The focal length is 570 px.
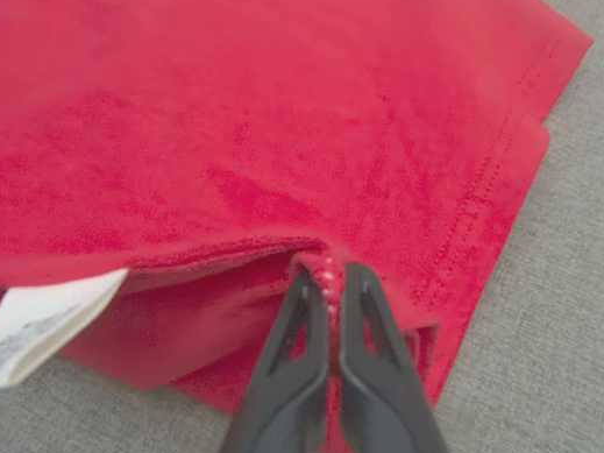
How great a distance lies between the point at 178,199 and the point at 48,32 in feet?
0.329

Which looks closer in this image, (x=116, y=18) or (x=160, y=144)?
(x=160, y=144)

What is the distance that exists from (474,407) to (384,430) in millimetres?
102

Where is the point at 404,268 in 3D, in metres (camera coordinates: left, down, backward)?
(-0.031, 0.013, -0.175)

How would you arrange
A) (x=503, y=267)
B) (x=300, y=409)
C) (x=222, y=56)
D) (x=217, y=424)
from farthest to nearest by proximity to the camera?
(x=222, y=56) > (x=503, y=267) > (x=217, y=424) > (x=300, y=409)

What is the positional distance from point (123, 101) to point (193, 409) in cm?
11.1

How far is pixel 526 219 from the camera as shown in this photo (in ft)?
0.631

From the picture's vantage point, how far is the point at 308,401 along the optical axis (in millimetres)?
76

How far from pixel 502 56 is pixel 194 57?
0.392 ft

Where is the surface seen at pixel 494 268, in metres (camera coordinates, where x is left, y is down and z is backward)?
(-0.062, 0.014, -0.182)

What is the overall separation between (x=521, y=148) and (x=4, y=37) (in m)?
0.201

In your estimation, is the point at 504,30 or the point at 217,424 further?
the point at 504,30

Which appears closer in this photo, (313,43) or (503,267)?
(503,267)

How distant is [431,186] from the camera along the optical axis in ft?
0.624

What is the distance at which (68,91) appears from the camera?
21.1 cm

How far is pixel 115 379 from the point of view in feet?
0.533

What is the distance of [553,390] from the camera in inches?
6.39

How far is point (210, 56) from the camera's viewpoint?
0.222m

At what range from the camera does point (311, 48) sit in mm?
225

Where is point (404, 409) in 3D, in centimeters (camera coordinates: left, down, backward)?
(-1.3, 2.3, -7.0)

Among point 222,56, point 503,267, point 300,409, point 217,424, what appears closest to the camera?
point 300,409

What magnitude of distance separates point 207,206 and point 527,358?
0.359ft

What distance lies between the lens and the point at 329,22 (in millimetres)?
233
